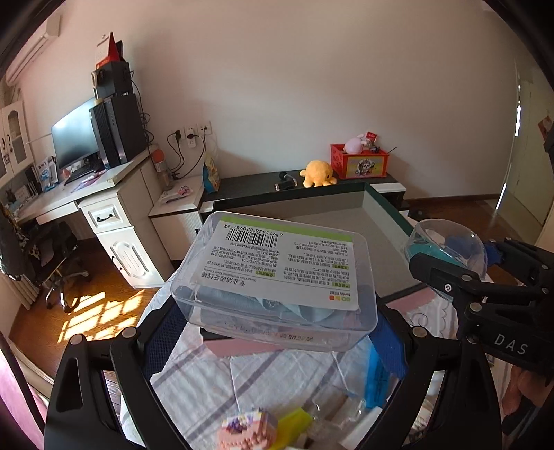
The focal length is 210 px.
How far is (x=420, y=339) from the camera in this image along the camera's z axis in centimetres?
6.0

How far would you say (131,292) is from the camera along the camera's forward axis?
3.677 ft

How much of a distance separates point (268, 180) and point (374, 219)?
0.952 metres

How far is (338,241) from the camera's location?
0.338 feet

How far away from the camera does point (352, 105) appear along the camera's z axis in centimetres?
112.6

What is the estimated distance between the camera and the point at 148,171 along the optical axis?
102.2 cm

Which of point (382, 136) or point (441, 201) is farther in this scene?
point (441, 201)

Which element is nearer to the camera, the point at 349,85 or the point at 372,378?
the point at 372,378

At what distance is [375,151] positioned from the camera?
3.822ft

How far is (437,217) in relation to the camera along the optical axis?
4.798ft

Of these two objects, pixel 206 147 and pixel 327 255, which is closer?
pixel 327 255

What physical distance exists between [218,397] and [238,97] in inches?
50.92

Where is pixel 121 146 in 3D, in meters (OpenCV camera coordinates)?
(-0.758, -0.411, 0.816)

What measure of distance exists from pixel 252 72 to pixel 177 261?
1.220 meters

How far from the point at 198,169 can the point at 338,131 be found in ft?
3.028

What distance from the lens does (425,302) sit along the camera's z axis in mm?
209

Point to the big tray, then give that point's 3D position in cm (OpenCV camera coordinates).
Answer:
[384, 214], at (18.5, -2.2, 31.8)

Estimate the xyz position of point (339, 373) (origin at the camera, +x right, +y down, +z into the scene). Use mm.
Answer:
(67, 147, 171)

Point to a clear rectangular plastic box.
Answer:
(277, 277)
